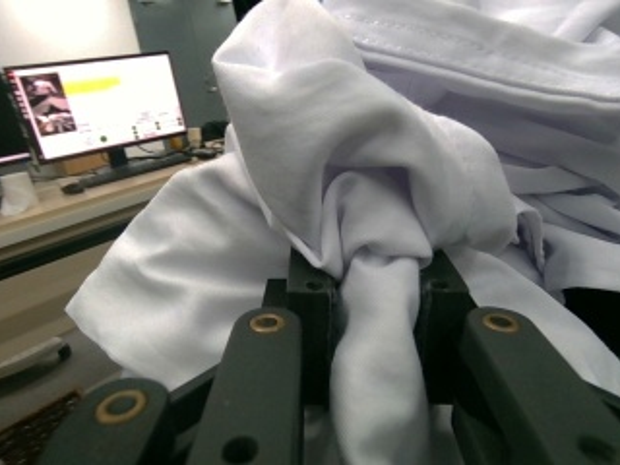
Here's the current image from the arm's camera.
viewer distance to point (16, 309):
4 feet
viewer distance to point (49, 398):
5 feet
viewer distance to point (82, 372):
6 feet
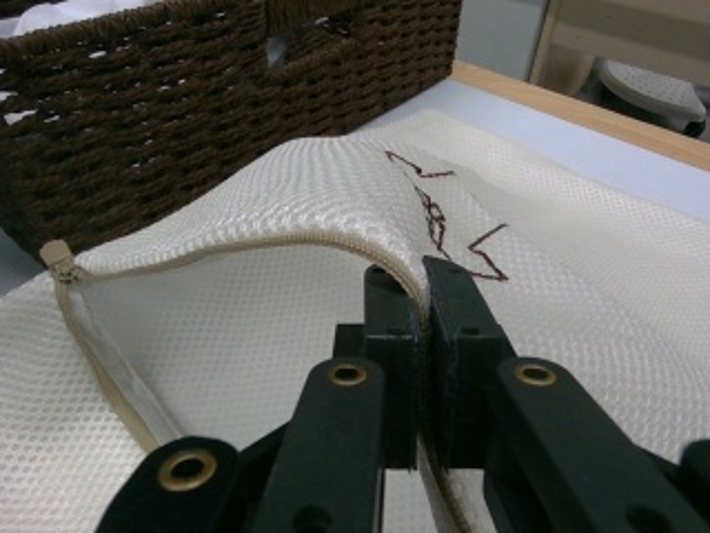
viewer distance to point (154, 220):
1 foot
viewer distance to point (684, 194):
1 foot
viewer distance to point (211, 121):
1 foot
